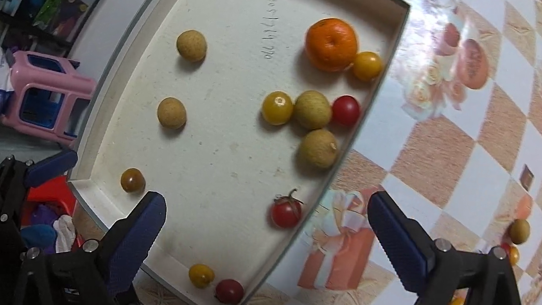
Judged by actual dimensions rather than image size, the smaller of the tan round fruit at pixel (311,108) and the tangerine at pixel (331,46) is the tan round fruit.
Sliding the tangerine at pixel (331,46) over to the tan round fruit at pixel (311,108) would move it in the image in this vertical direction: down.
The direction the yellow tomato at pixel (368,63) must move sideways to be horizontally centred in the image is left.
